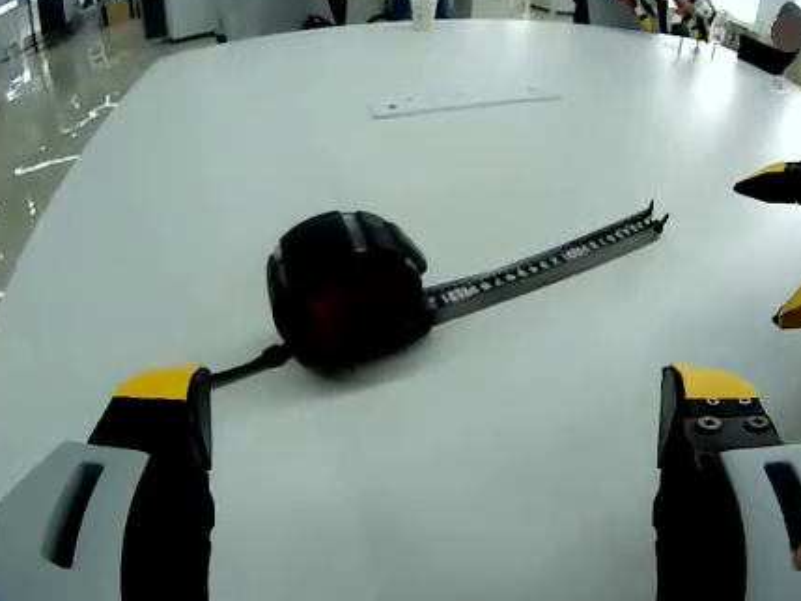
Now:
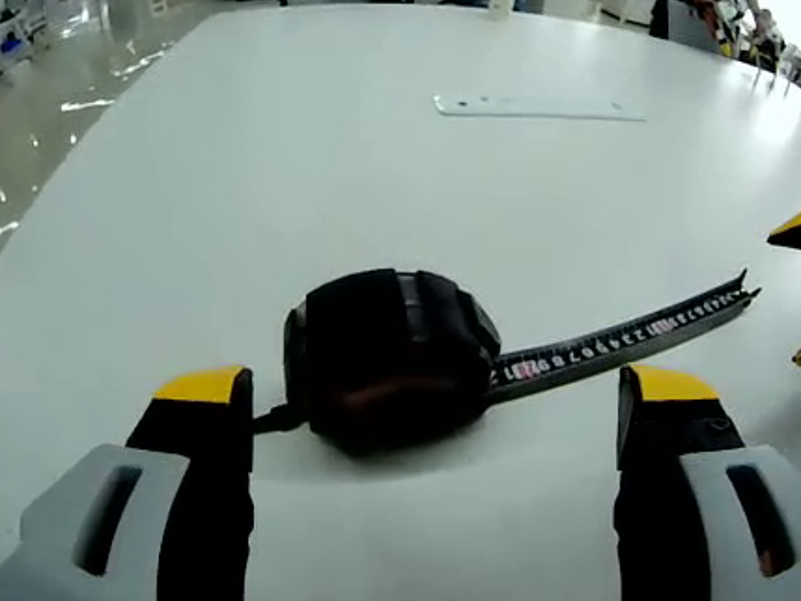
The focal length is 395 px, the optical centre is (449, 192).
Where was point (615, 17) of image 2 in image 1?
[544, 10]
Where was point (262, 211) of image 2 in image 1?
[234, 213]
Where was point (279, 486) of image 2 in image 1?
[274, 412]
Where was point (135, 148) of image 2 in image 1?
[114, 181]
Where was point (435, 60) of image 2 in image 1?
[367, 73]
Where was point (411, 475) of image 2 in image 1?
[378, 386]
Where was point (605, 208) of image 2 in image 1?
[522, 172]
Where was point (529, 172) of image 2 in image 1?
[453, 153]
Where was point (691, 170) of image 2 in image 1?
[605, 133]
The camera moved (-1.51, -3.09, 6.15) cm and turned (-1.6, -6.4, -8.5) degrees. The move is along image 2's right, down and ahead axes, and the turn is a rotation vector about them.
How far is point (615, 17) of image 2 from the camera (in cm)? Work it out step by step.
In image 1: (544, 10)
Lens distortion: too large to triangulate
Depth by eye ≈ 486.3 cm
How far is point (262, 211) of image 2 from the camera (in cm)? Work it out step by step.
In image 1: (234, 213)
Lens distortion: too large to triangulate
Depth by eye ≈ 27.0 cm
